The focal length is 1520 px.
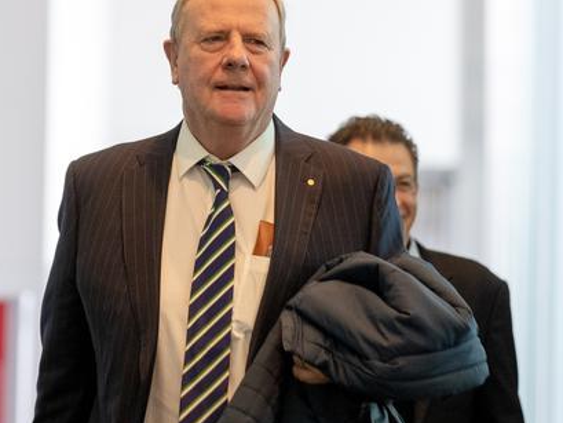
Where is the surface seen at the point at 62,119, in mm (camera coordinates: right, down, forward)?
(-1243, -524, 8601)

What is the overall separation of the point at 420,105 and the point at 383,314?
7.60 m

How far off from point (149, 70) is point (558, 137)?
327 cm

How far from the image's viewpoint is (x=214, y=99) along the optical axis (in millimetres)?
2591

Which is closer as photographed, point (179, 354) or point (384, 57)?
point (179, 354)

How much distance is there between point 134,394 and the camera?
2.56 metres

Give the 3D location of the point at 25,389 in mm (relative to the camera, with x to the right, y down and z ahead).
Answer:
(-1433, 994, 8476)

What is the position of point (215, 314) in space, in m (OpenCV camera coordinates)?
(-0.11, 0.17, 2.57)

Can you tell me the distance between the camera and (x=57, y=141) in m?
8.50

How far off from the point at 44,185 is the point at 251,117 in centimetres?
567

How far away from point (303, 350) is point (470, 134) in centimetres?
730

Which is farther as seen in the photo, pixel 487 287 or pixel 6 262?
pixel 6 262

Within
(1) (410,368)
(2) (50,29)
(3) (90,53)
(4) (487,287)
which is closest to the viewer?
(1) (410,368)

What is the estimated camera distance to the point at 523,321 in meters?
8.42

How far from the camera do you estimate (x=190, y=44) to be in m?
2.64

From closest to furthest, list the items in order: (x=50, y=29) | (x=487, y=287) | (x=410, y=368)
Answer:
(x=410, y=368), (x=487, y=287), (x=50, y=29)

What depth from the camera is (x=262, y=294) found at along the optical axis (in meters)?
2.59

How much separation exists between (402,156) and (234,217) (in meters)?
0.89

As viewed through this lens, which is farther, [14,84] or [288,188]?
[14,84]

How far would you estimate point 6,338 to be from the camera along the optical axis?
27.0ft

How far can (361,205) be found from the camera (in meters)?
2.68

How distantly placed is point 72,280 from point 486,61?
21.7ft

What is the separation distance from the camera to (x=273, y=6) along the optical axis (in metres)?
2.67
